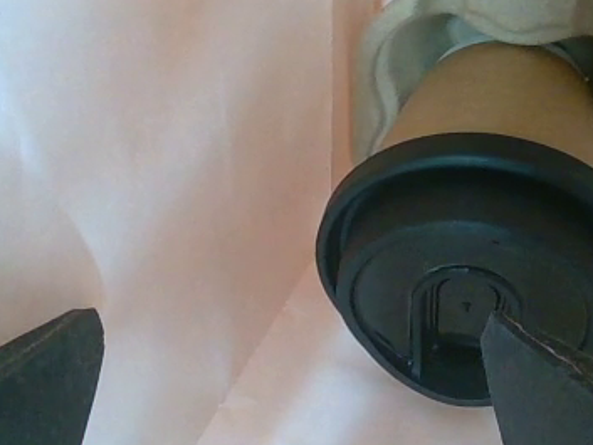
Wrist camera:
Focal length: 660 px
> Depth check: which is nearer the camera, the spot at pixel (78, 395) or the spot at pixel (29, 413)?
the spot at pixel (29, 413)
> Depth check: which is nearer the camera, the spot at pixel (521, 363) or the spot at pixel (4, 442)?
the spot at pixel (4, 442)
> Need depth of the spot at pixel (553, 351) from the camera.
~11.6 centimeters
